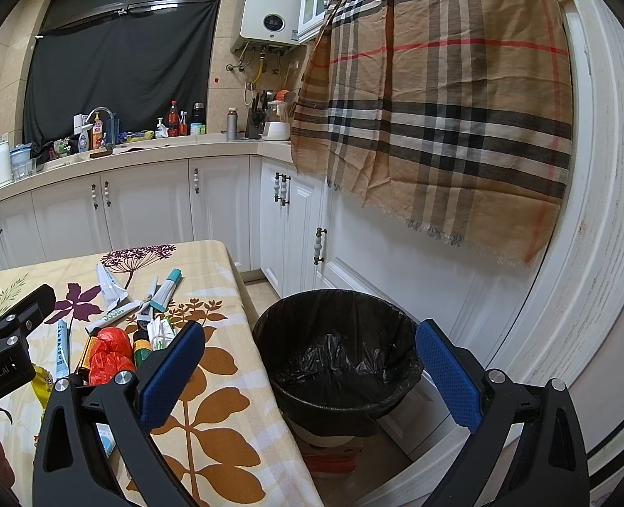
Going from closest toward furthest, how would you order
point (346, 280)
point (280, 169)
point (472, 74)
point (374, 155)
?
point (472, 74), point (374, 155), point (346, 280), point (280, 169)

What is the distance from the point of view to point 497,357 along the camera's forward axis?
319mm

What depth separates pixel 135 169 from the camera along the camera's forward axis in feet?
2.912

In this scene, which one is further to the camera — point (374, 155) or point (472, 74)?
point (374, 155)

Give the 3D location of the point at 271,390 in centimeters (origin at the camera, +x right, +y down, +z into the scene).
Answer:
(-3.8, 12.9, 21.5)

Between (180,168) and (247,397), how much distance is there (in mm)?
1083

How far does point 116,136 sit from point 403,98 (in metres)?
1.617

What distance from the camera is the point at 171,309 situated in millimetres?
296

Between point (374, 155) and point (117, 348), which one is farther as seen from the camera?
point (374, 155)

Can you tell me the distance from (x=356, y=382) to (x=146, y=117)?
1.786 m

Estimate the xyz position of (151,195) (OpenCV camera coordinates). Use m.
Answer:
(-0.727, -0.263, 0.977)

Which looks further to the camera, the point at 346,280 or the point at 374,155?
the point at 346,280

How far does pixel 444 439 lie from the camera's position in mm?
390

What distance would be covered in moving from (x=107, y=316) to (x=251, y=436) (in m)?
0.237

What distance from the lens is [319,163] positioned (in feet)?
2.068

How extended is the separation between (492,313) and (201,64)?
191.3cm

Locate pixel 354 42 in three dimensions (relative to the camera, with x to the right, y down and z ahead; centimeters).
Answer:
(9.2, -45.2, 40.6)

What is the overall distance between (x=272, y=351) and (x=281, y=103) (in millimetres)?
1284

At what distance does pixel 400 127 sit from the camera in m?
0.379

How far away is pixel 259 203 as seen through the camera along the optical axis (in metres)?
1.262

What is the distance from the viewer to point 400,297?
1.708 ft

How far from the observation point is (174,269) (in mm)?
383

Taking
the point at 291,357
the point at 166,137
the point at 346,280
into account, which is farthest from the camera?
the point at 166,137
